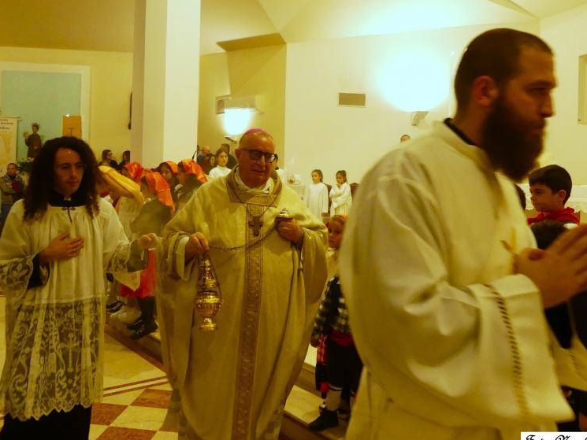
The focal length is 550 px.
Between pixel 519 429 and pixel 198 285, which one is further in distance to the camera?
pixel 198 285

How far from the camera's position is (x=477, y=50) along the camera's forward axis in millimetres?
1309

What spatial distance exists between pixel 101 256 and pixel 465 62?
7.15ft

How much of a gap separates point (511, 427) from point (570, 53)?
12320 mm

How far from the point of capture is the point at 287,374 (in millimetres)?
3110

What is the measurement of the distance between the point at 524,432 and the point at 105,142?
16.9 metres

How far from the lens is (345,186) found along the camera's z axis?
13.3 metres

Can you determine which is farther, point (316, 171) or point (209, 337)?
point (316, 171)

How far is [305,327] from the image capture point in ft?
10.8

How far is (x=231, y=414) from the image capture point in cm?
303

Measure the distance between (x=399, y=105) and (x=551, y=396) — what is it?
1366 cm

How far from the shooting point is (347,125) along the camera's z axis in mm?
14390

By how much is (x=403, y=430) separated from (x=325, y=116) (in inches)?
533

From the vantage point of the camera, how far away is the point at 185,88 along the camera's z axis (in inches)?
287

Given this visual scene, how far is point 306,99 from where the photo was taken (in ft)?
47.2

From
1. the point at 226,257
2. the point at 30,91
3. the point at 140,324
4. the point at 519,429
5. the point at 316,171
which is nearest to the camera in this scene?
the point at 519,429

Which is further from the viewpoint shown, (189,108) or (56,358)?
(189,108)

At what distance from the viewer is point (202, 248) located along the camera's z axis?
292 cm

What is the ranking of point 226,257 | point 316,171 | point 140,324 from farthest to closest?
point 316,171
point 140,324
point 226,257

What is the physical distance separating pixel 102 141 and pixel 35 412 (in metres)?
15.2

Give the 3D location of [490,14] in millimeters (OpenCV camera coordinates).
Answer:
(4475, -4671, 12596)

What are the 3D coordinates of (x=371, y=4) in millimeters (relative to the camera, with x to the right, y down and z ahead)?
(1835, -5077, 13060)

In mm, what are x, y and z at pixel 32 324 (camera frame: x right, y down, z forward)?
(-1237, 497, 2636)
